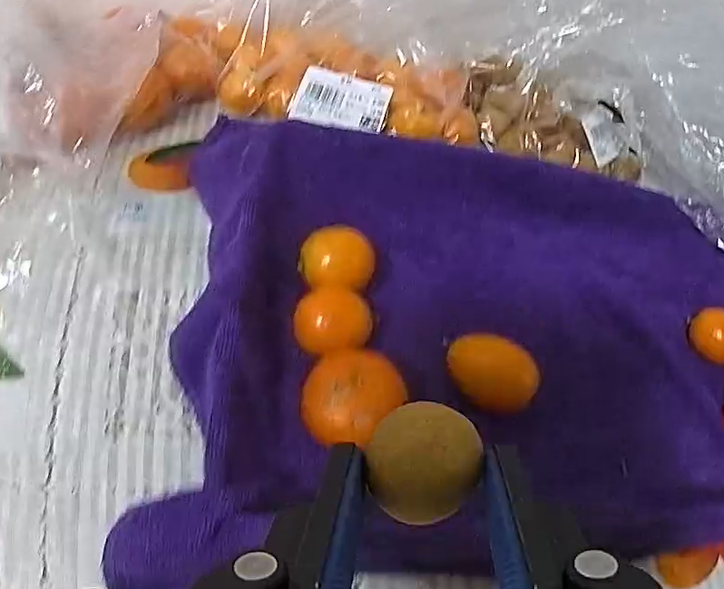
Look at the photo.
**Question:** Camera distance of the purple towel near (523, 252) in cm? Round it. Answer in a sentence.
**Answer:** From the viewpoint of this photo, the purple towel near (523, 252) is 31 centimetres away.

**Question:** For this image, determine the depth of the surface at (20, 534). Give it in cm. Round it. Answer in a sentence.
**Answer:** From the look of it, the surface at (20, 534) is 18 centimetres from the camera.

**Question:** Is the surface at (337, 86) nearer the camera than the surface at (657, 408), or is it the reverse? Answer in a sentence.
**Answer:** In the comparison between the surface at (337, 86) and the surface at (657, 408), the closer to the camera is the surface at (657, 408).

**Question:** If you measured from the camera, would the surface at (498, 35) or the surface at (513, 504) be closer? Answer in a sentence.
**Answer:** The surface at (498, 35) and the surface at (513, 504) differ in depth, and the closer of them is the surface at (513, 504).

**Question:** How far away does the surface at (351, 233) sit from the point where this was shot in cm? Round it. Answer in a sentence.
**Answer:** The surface at (351, 233) appears at a camera distance of 26 centimetres.

